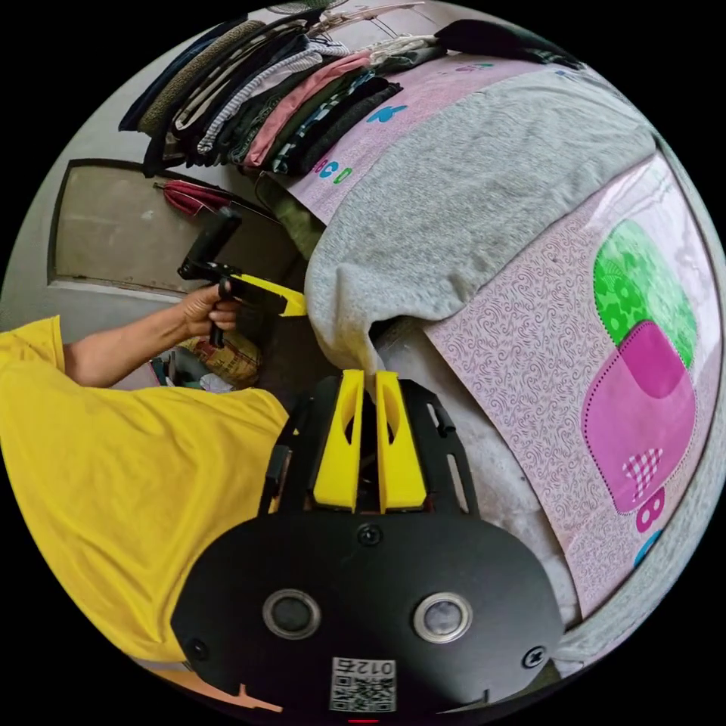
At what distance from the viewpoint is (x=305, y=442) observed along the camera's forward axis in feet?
0.246

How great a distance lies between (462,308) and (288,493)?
0.158 metres

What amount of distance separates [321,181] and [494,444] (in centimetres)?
45.9

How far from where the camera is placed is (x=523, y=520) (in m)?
0.113

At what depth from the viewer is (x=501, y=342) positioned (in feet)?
0.428

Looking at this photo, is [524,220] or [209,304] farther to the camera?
[209,304]

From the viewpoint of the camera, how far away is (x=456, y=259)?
0.154 metres

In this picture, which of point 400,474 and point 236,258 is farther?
point 236,258

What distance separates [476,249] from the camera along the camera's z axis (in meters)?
0.144

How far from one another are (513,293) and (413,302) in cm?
7.7

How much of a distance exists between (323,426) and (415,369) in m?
0.114

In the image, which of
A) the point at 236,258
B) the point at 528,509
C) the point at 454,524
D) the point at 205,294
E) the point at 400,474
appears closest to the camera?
the point at 454,524

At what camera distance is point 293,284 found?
1.522 meters

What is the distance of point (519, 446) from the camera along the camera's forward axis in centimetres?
12.7

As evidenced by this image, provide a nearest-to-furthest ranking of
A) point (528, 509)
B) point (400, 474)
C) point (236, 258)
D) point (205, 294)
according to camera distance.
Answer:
point (400, 474)
point (528, 509)
point (205, 294)
point (236, 258)

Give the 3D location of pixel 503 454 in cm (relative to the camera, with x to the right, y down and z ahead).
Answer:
(10.4, 6.3, 13.4)

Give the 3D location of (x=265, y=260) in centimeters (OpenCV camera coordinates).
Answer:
(-74.6, -82.1, 137.0)

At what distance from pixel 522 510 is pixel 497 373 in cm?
11.1

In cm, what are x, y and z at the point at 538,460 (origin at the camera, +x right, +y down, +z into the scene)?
(12.7, 6.6, 11.7)

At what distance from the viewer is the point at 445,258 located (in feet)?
0.527

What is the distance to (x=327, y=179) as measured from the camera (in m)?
0.283

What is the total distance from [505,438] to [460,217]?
0.194 metres

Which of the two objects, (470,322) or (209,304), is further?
(209,304)
